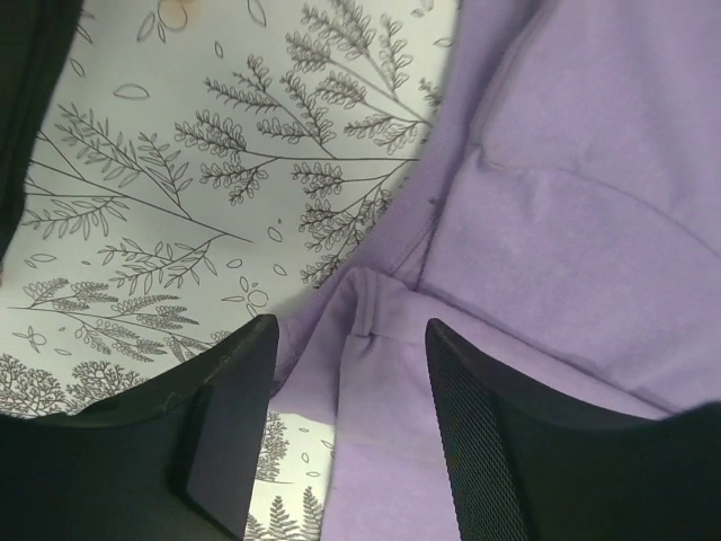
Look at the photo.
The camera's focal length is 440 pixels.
**Which sits further from the lens, the spot at pixel (321, 281) or the spot at pixel (456, 52)?**
the spot at pixel (321, 281)

**Which sits further from the lens, the spot at pixel (564, 63) or the spot at pixel (483, 411)?**
the spot at pixel (564, 63)

**Which sits further from the lens, the spot at pixel (377, 91) or the spot at pixel (150, 346)?**
the spot at pixel (150, 346)

**Checking: how far is the spot at pixel (623, 205) from the spot at pixel (564, 63)?**
roughly 6.1 cm

**How far does the spot at pixel (623, 205) lie from the point of view of this shot?**
roughly 17.4 cm

**Between the spot at pixel (456, 52) and the spot at pixel (321, 281), how far is it?**
roughly 9.7 cm

